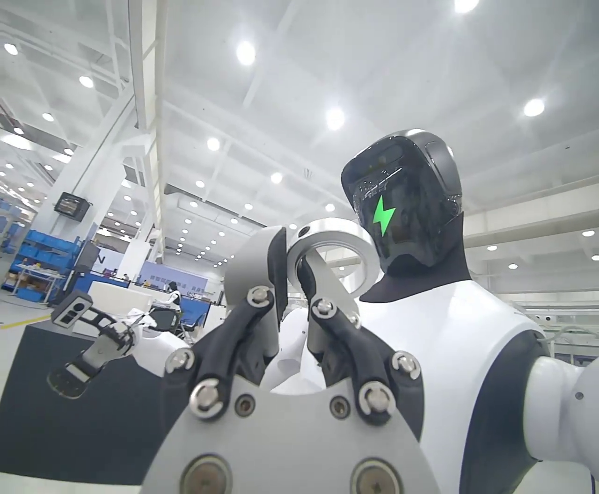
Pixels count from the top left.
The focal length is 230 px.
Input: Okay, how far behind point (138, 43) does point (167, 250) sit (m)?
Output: 4.44
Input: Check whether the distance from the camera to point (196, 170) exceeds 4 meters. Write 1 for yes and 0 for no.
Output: 1
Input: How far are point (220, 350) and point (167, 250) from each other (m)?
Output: 9.06
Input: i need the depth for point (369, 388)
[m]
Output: 0.06
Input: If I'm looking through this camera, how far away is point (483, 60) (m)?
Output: 3.07
